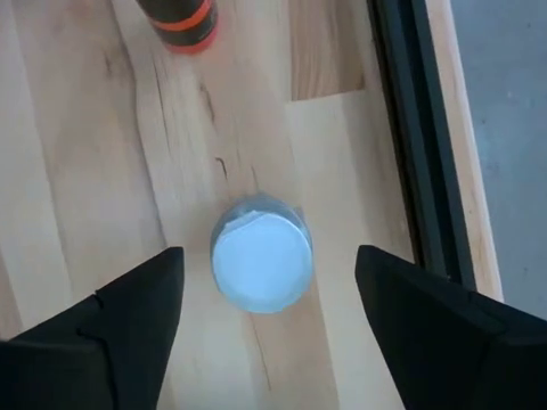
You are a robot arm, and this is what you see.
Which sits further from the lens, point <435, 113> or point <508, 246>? Point <508, 246>, it's more distant.
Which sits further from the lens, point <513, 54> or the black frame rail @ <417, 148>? Point <513, 54>, it's more distant.
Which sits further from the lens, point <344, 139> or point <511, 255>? Point <511, 255>, it's more distant.
